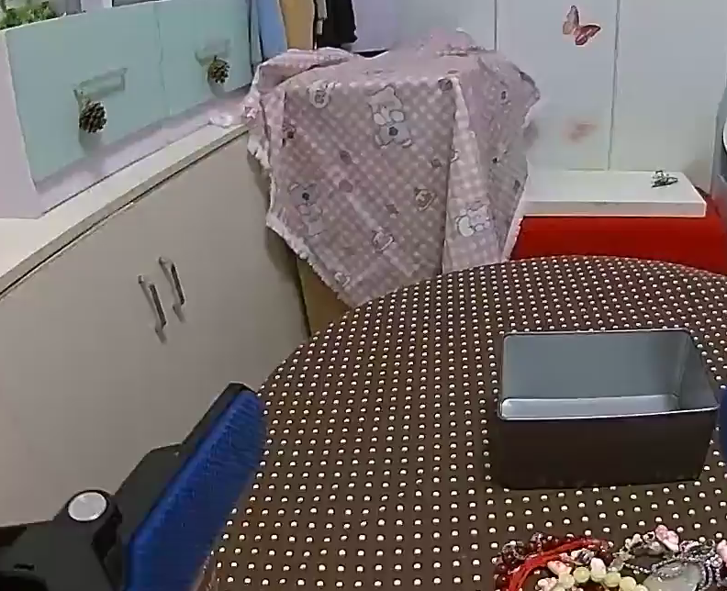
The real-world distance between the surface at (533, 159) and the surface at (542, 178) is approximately ten centimetres.
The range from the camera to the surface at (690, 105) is one hundred fifty-three centimetres.
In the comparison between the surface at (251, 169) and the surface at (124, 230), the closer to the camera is the surface at (124, 230).
